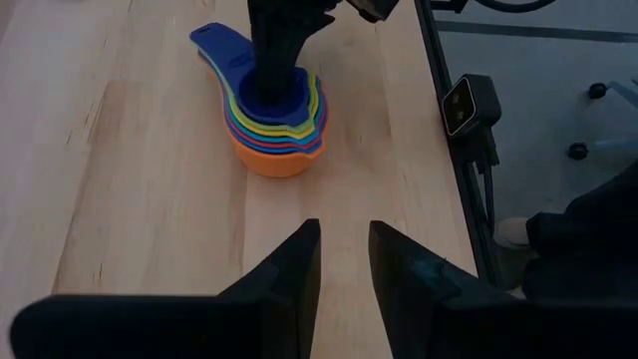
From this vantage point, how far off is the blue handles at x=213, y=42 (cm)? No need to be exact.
26 centimetres
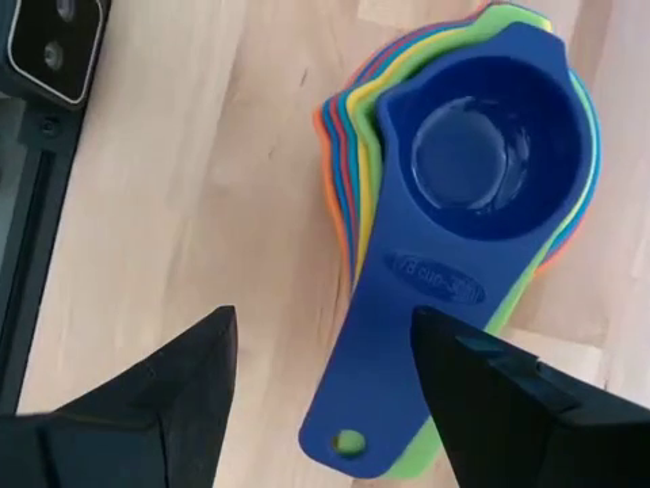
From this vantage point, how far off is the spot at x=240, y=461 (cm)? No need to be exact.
19 centimetres
